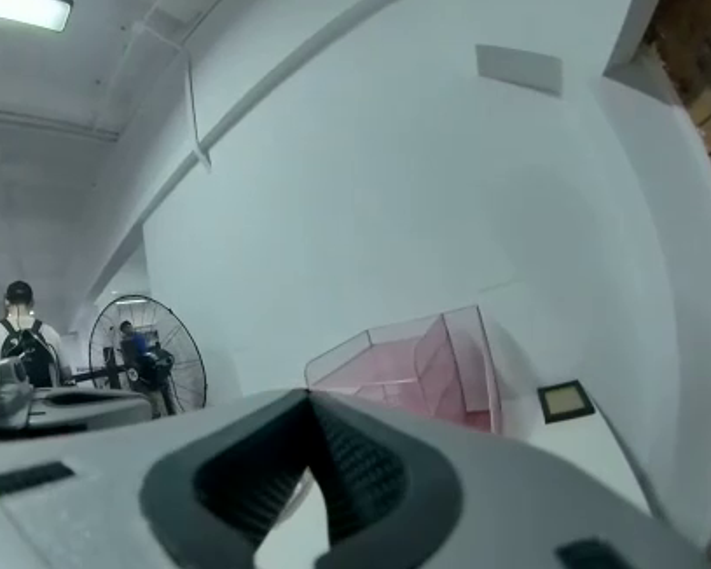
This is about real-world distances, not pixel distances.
Straight-line distance, point (393, 213) to point (96, 229): 3.515m.
The distance between the camera and point (220, 344) comes out to 1.190m.
The depth of point (144, 49) is 1.070m.
Straight-line distance, point (331, 243) to point (126, 68): 2.187m.
Of the two, point (331, 243) and point (126, 68), the one nearest the camera is point (331, 243).
Of the two, point (119, 84) and point (393, 213), the one nearest the camera is point (393, 213).
The depth at point (96, 229) is 2.221m.
